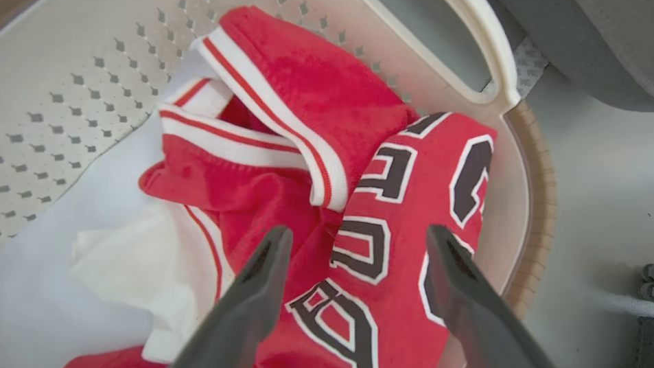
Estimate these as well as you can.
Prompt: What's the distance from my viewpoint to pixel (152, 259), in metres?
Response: The depth is 0.21 metres.

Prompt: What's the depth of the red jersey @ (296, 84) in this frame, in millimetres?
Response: 165 millimetres, roughly.

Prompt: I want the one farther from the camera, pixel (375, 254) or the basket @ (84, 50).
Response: I think the basket @ (84, 50).

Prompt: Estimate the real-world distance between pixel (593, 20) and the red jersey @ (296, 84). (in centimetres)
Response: Roughly 23 centimetres in a straight line.

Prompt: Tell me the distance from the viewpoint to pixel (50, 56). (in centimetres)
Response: Pixel (50, 56) sits about 16 centimetres away.

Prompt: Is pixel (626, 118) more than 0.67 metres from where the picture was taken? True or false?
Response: false

